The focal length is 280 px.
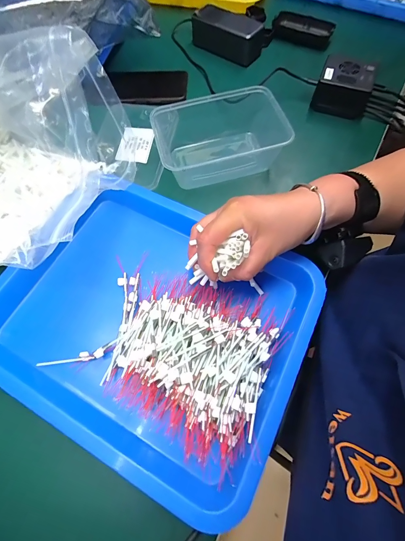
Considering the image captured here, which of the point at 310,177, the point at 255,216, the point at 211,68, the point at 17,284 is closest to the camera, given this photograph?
the point at 255,216

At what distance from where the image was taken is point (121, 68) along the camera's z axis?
554mm

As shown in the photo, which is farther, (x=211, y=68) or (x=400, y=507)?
(x=211, y=68)

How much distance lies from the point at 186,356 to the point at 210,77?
476 millimetres

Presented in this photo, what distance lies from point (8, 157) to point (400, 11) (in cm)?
74.5

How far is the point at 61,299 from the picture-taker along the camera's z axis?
1.165 feet

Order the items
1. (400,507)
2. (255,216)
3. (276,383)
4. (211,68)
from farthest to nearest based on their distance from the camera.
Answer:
(211,68), (276,383), (255,216), (400,507)

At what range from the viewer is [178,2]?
574 mm

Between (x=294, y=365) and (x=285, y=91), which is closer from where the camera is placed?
(x=294, y=365)

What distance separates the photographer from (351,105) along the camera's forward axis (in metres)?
0.43

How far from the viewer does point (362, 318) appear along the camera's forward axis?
28.2 centimetres

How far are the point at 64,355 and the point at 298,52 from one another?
64.9cm

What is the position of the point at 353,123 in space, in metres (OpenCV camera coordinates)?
(0.241, -0.235, 0.441)

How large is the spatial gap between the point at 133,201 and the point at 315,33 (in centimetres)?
49.1

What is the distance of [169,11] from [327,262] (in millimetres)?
649

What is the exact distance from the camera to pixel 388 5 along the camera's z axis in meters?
0.52

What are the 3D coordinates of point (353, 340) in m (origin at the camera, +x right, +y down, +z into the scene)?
(0.146, 0.067, 0.281)

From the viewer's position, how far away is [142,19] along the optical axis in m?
0.41

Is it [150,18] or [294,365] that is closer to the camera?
[294,365]

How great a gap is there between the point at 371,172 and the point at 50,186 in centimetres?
41.0

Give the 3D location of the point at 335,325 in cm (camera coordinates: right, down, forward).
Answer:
(14.5, 5.8, 31.5)

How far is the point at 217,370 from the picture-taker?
274mm

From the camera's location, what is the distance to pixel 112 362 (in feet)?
0.99
